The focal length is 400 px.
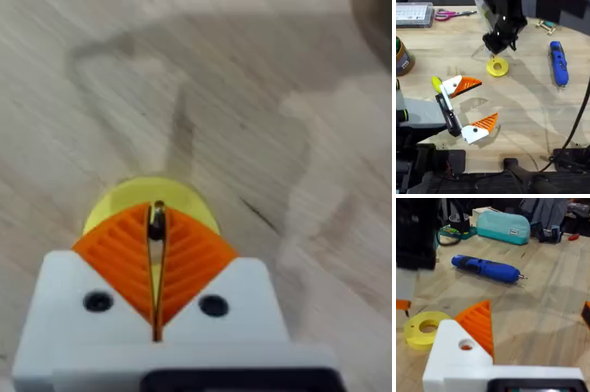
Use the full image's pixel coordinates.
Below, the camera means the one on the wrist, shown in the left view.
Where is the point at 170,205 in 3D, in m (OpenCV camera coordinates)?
(-0.016, 0.006, 0.242)

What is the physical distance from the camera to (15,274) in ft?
0.887

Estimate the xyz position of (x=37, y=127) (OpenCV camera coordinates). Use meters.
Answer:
(-0.099, -0.043, 0.238)

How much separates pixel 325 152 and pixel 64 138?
0.530 feet

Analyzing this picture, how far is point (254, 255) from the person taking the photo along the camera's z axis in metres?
0.276

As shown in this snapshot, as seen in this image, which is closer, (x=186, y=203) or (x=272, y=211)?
(x=186, y=203)

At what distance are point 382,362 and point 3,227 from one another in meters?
0.286

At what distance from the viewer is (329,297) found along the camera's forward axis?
0.950ft

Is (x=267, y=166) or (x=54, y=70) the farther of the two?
(x=267, y=166)

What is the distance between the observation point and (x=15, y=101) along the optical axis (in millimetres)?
232

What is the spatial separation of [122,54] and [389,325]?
10.10 inches

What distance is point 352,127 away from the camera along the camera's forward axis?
25.2 cm

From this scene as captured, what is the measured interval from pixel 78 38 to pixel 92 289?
0.501 ft

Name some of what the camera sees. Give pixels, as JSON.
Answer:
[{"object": "tiny dark screw", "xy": [157, 221]}]

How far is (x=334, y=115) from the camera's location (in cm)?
24.9

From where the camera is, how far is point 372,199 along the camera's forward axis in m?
0.268

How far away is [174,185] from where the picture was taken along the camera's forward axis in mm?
242

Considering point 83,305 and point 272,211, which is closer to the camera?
point 83,305
